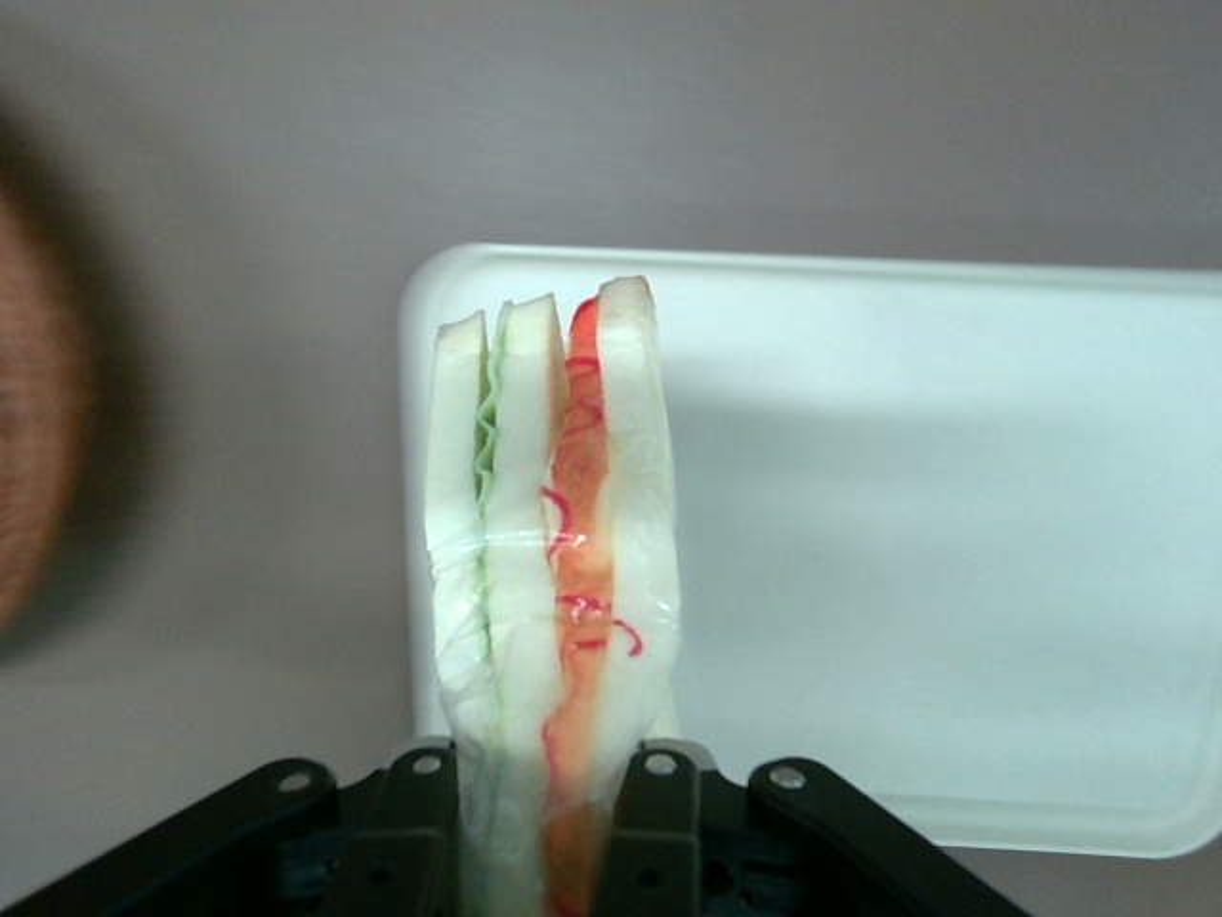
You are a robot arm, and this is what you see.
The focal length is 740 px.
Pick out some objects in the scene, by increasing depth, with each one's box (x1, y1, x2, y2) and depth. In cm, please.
brown wicker basket: [0, 181, 88, 632]; 26.3 cm
white plastic tray: [401, 246, 1222, 856]; 32.0 cm

